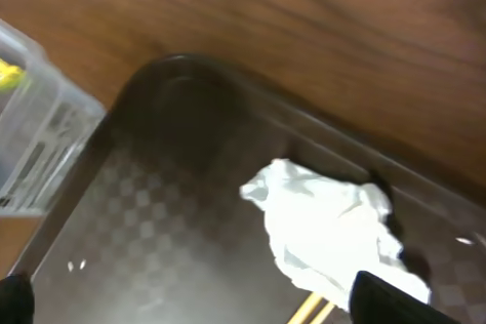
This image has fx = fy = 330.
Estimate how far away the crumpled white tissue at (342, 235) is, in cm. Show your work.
Real span ≈ 7.8 cm
Edges: (278, 268), (391, 211)
Span in pixels = √((391 - 278)² + (268 - 211)²) = 127 px
Depth = focal length × real span / span in pixels = 330 × 7.8 / 127 = 20.3 cm
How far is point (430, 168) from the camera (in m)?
0.21
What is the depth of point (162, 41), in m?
0.29
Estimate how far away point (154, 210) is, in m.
0.26
